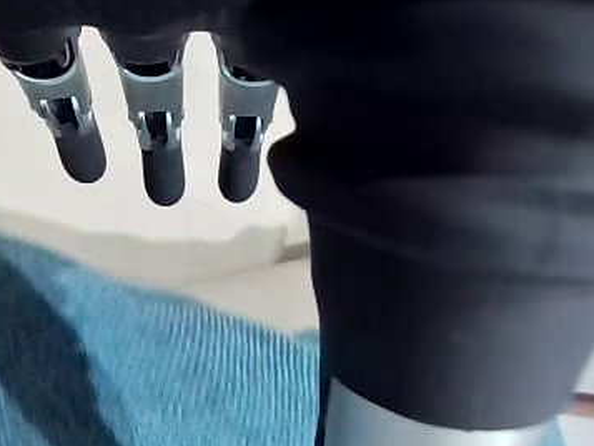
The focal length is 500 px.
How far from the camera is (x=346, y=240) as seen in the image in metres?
0.068

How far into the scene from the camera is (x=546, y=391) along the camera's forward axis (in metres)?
0.069

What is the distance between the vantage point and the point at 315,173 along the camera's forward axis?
65mm

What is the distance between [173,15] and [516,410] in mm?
76

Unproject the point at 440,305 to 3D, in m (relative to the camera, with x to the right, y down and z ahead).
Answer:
(0.018, 0.010, 0.063)

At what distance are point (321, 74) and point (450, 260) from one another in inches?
1.04

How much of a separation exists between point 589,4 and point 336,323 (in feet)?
0.150

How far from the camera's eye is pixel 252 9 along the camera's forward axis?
65 millimetres

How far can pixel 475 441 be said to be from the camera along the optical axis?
0.068m

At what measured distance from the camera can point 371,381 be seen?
0.232 ft

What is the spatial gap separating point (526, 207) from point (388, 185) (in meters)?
0.015

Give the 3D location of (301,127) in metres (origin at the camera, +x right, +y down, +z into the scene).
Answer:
(0.001, -0.012, 0.067)

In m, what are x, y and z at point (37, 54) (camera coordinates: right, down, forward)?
(-0.056, -0.036, 0.108)

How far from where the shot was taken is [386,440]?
0.070 meters

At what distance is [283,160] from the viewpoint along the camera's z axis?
0.227 ft

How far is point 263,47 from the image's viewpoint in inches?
2.62

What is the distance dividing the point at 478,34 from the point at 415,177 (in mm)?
15
